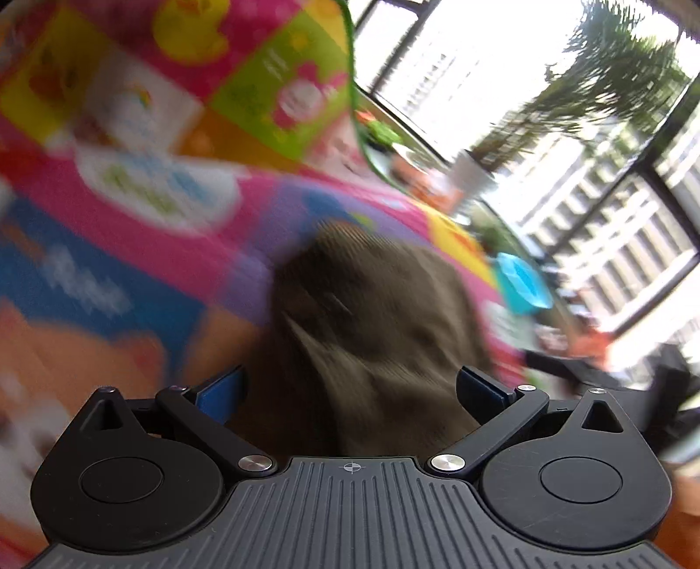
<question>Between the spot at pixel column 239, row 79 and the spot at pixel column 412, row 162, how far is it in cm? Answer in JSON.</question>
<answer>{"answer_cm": 175.1}</answer>
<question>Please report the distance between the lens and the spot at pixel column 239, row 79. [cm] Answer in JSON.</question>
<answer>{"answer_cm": 37.0}</answer>
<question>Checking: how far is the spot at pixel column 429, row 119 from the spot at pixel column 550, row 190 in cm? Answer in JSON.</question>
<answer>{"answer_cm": 111.6}</answer>
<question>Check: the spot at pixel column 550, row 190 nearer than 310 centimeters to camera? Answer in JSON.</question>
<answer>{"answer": true}</answer>
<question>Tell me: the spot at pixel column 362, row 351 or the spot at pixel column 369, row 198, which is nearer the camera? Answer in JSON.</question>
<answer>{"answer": "spot at pixel column 362, row 351"}</answer>
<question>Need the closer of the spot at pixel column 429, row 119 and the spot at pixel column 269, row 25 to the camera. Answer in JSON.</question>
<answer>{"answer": "spot at pixel column 269, row 25"}</answer>
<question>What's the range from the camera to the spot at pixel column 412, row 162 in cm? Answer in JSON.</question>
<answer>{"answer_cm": 195.2}</answer>
